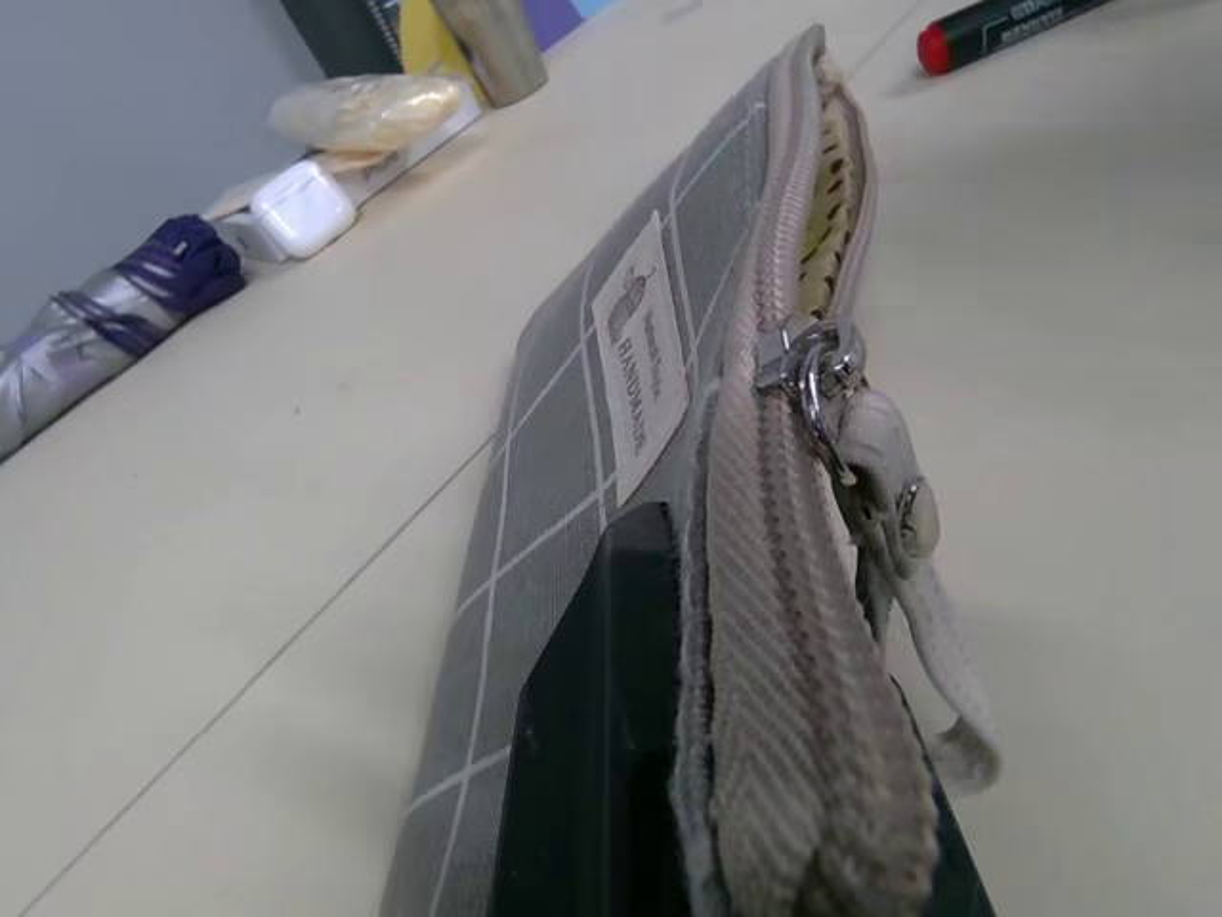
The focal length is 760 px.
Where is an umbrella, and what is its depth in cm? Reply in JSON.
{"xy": [107, 344], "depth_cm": 43.4}
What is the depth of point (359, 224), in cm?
46.5
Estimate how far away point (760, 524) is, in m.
0.067
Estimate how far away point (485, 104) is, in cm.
52.3
